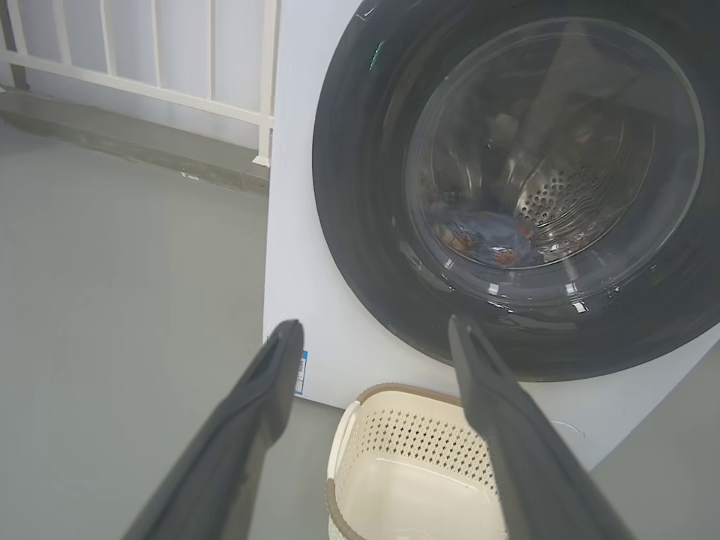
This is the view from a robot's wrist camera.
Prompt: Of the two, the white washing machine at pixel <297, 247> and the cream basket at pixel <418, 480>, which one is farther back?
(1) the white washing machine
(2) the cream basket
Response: 2

